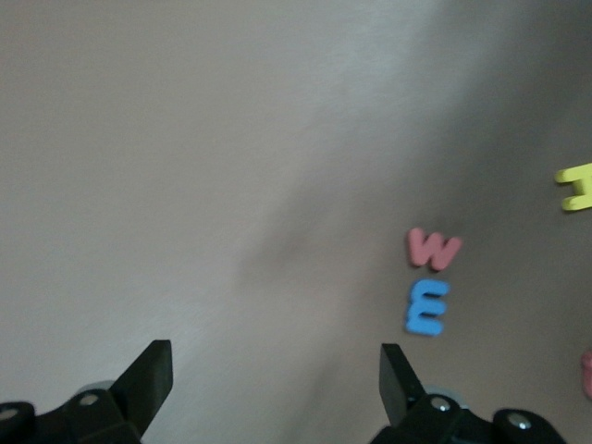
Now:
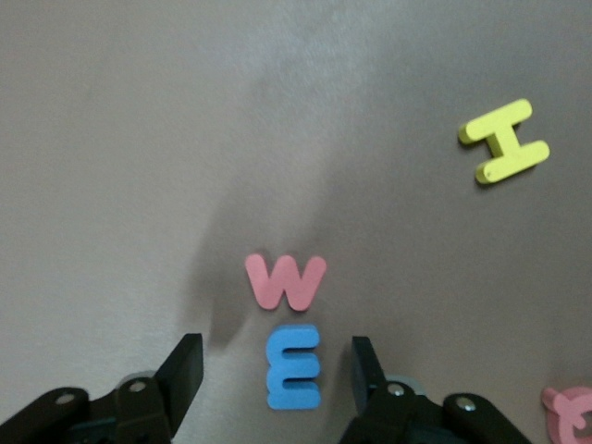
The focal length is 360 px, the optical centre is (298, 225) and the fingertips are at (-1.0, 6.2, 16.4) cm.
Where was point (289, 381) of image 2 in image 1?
[423, 315]
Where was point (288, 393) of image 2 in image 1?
[420, 323]
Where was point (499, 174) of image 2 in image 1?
[581, 206]
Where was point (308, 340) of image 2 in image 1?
[441, 290]
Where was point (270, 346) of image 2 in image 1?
[414, 290]
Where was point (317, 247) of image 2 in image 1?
[456, 232]
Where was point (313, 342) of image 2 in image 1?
[443, 292]
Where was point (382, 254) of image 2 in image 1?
[497, 244]
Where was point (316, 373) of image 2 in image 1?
[442, 312]
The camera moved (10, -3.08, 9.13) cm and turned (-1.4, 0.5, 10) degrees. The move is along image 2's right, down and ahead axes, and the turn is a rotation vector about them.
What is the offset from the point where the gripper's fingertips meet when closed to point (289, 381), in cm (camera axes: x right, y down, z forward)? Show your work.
In image 1: (423, 315)
Lens distortion: small
With the camera's turn undone = (423, 315) rotated by (1.4, -0.5, -10) degrees = (432, 283)
Parallax in x = 432 - 289 = 143 px
Pixels from centre = 432 - 298 = 134 px
Depth = (focal length * move right - pixels from centre * move ahead) / parallax = (360 * 10 - 134 * 9.13) / 143 = (3600 - 1223.42) / 143 = 2376.58 / 143 = 16.6 cm
Right of the camera = (x - centre x) * depth / focal length = (289 - 298) * 16.6 / 360 = -0.4 cm
Down from the camera = (y - centre y) * depth / focal length = (381 - 225) * 16.6 / 360 = 7.2 cm
From the fingertips = (right, down, depth) - fingertips = (-0.4, 7.2, 16.6) - (-1.0, 6.2, 16.4) = (0.6, 1.0, 0.2) cm
Between the fingers? maybe
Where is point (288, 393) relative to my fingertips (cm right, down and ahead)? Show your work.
In image 1: (420, 323)
Lens distortion: small
With the camera's turn undone = (420, 323) rotated by (1.4, -0.5, -10) degrees = (430, 291)
Parallax in x = 430 - 288 = 142 px
Pixels from centre = 430 - 298 = 132 px
Depth = (focal length * move right - pixels from centre * move ahead) / parallax = (360 * 10 - 132 * 9.13) / 142 = (3600 - 1205.16) / 142 = 2394.84 / 142 = 16.9 cm
Right of the camera = (x - centre x) * depth / focal length = (288 - 298) * 16.9 / 360 = -0.5 cm
Down from the camera = (y - centre y) * depth / focal length = (393 - 225) * 16.9 / 360 = 7.9 cm
From the fingertips = (right, down, depth) - fingertips = (-0.5, 7.9, 16.9) - (-1.0, 6.2, 16.4) = (0.5, 1.7, 0.5) cm
Between the fingers? maybe
